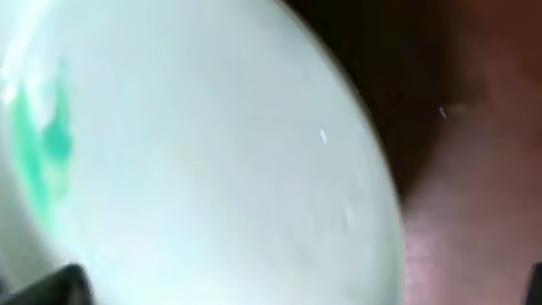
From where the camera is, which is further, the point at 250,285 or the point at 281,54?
the point at 250,285

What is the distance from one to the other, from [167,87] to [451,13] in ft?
0.318

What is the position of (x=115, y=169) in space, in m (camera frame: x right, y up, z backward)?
(-0.060, -0.006, -0.202)

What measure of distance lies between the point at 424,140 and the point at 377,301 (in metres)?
0.058

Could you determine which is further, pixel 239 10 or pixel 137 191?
pixel 137 191

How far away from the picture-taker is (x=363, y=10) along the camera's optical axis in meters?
0.158

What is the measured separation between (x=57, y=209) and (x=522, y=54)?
0.619 feet

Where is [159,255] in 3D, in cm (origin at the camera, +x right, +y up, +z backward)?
(-4.4, -4.1, -21.1)

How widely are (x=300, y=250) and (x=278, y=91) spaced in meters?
0.058

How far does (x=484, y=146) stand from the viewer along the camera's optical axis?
161 mm

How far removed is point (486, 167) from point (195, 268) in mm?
116

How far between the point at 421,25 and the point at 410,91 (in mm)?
22

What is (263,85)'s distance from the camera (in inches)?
6.48

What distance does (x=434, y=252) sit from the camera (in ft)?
0.594

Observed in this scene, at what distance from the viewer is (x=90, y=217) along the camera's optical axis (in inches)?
8.52

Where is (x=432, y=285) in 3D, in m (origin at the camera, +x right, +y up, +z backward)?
(0.060, -0.048, -0.186)

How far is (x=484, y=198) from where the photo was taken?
16.8 cm

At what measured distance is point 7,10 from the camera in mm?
179

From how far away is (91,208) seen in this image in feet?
0.703

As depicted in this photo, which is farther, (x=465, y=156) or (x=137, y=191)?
(x=137, y=191)

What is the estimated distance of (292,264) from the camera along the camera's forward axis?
7.35 inches
